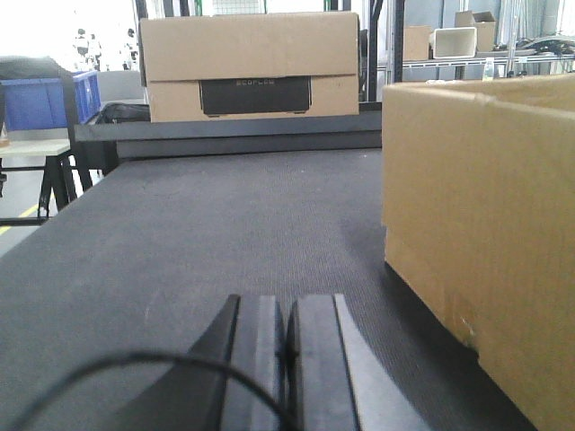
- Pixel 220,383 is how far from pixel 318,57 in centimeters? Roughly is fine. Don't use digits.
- one hundred two centimetres
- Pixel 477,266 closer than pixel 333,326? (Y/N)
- N
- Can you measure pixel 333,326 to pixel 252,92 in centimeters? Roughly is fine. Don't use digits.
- ninety-nine centimetres
